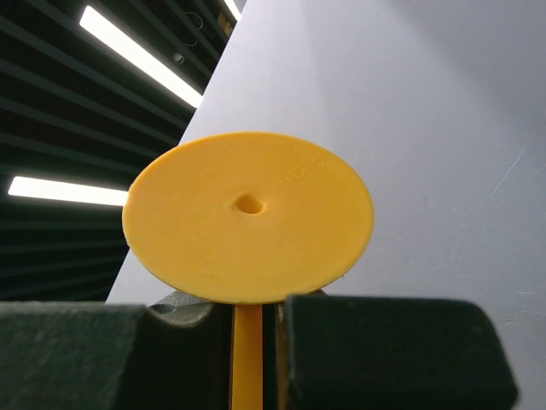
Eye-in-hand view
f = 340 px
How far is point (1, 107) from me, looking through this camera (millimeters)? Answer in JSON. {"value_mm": 1481}
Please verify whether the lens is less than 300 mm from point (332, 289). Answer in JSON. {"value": false}
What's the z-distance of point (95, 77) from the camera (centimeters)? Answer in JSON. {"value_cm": 180.1}
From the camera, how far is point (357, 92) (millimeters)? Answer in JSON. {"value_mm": 653}
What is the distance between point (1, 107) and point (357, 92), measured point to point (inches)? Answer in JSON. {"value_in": 64.0}
